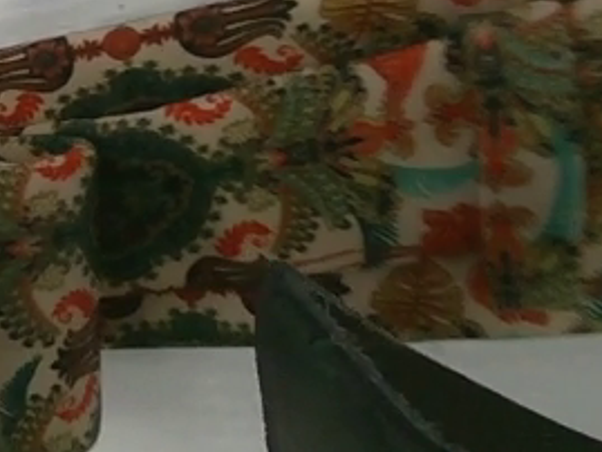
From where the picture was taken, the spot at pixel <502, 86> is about 146 millimetres away.
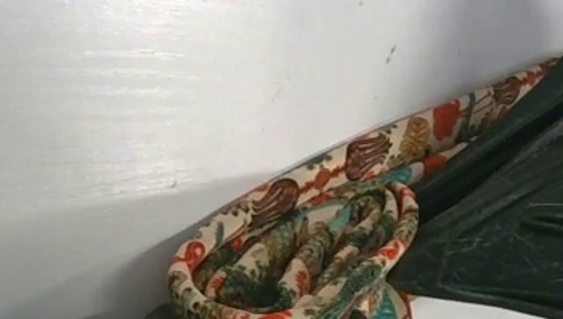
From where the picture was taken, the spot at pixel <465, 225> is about 169 millimetres away.
